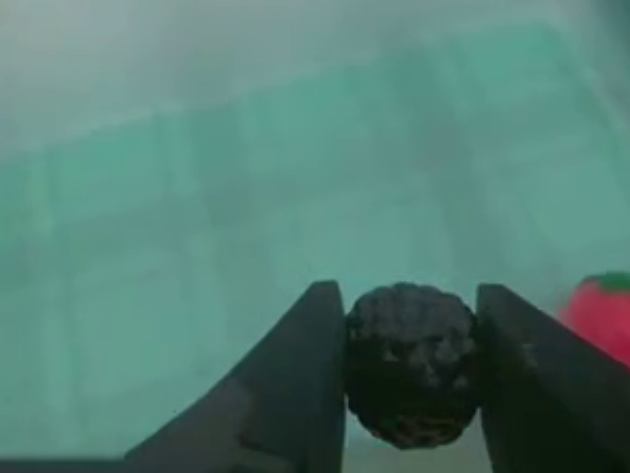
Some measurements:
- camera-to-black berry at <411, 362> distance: 9.4 cm.
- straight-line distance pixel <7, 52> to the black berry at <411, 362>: 18.3 cm.
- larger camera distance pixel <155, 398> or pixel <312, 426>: Pixel <155, 398>.
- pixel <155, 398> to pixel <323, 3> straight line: 14.6 cm.
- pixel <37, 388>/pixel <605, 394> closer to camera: Pixel <605, 394>.
